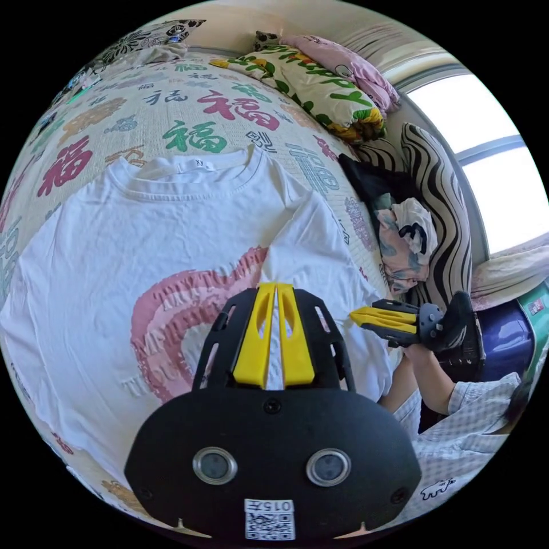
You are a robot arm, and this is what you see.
The picture puts the surface at (367, 273) at a depth of 45.5 cm.
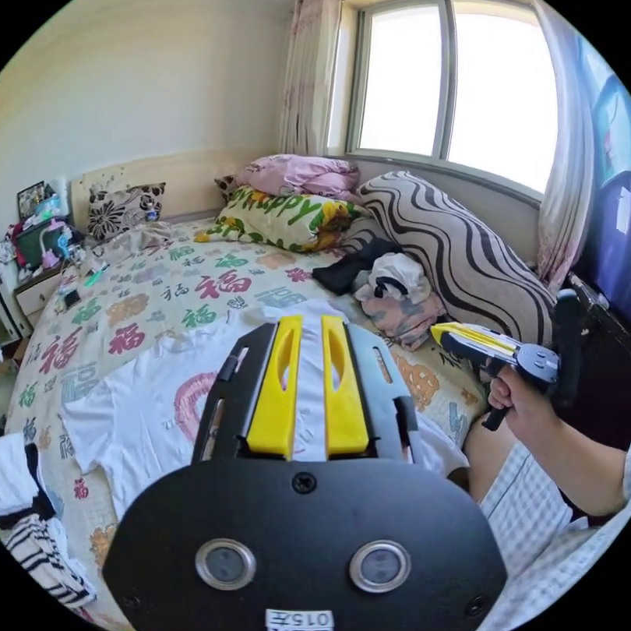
The picture puts the surface at (267, 205) at a depth of 149.7 cm.
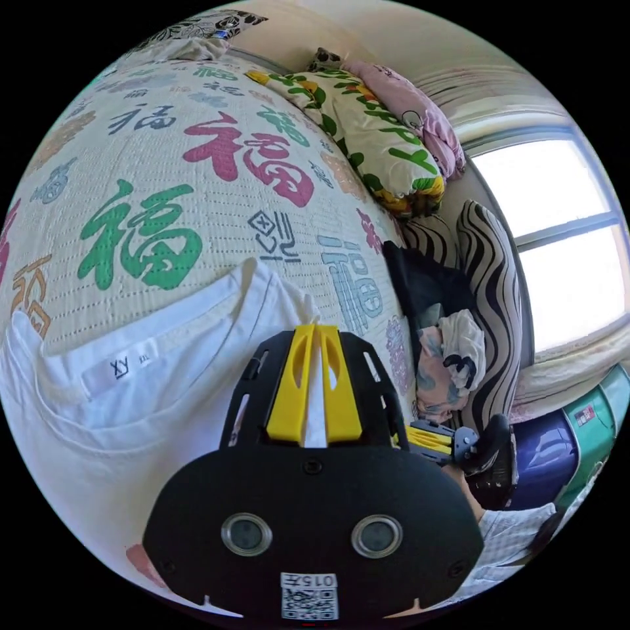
The picture puts the surface at (195, 377) at a depth of 13.5 cm.
